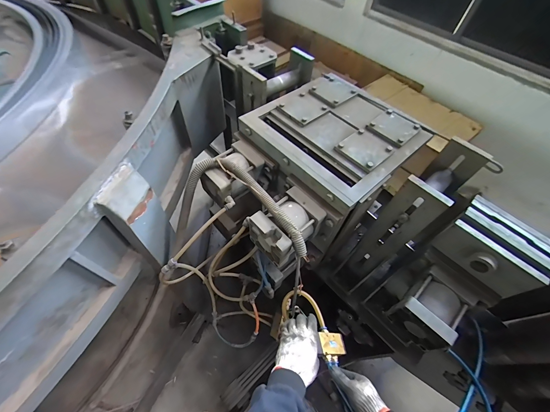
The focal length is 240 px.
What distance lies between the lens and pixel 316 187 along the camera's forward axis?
0.717 m

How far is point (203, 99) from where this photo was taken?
1031mm

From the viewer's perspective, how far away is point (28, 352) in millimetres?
574

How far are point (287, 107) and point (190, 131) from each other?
0.455 meters

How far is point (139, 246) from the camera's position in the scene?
0.763 metres

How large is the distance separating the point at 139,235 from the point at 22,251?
0.890 ft

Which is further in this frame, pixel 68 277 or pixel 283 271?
pixel 283 271

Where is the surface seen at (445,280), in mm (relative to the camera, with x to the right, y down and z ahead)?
(467, 205, 681)

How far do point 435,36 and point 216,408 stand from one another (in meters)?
2.066

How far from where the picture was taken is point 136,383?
1329 millimetres

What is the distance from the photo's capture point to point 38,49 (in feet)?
4.674

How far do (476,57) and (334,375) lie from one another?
3.798 feet

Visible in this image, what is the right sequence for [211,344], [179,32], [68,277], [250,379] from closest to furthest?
[68,277] < [179,32] < [250,379] < [211,344]

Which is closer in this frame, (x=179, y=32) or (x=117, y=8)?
(x=179, y=32)

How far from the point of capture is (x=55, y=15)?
1.515 meters

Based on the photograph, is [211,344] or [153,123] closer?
[153,123]

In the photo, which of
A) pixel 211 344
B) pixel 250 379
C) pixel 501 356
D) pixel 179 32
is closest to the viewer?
pixel 501 356

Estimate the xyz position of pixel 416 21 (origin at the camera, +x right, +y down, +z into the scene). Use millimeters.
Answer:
(645, -842, 1136)

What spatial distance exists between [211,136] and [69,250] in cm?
77.6

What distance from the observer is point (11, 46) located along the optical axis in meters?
1.428

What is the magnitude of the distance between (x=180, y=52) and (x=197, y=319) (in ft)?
4.477

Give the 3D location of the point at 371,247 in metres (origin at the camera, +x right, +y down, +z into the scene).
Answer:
(0.346, 0.149, 0.887)

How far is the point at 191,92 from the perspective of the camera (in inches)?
37.33
